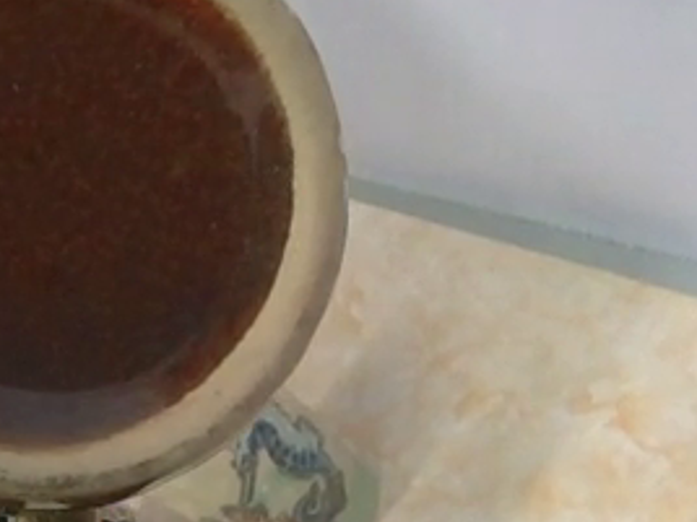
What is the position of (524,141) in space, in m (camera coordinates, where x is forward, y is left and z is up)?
(0.594, -0.081, 0.057)

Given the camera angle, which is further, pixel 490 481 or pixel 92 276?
pixel 490 481

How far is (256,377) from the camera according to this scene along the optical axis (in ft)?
0.33

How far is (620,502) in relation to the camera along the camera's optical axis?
0.51 metres

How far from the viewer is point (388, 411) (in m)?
0.63

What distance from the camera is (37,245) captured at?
3.81 inches

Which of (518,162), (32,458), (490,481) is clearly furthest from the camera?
(518,162)

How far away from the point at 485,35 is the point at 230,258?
437 millimetres

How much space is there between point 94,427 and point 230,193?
0.02 metres

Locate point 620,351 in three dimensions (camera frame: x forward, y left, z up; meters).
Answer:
(0.562, -0.122, -0.044)

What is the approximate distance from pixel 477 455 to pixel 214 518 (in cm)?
13.5

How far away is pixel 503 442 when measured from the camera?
1.864 feet

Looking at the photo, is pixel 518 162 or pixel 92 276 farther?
pixel 518 162

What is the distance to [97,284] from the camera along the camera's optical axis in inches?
3.87

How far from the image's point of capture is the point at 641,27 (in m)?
0.45

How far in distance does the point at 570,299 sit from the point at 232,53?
51.3 centimetres

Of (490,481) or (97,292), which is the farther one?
(490,481)

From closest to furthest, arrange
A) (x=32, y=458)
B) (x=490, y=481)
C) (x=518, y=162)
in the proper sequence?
1. (x=32, y=458)
2. (x=490, y=481)
3. (x=518, y=162)

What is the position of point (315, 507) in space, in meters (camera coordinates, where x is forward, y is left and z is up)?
(0.552, 0.017, -0.121)

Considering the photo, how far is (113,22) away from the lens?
10.0cm

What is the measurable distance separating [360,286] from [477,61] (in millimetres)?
195

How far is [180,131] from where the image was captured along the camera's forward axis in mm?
101

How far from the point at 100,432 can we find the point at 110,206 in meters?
0.02
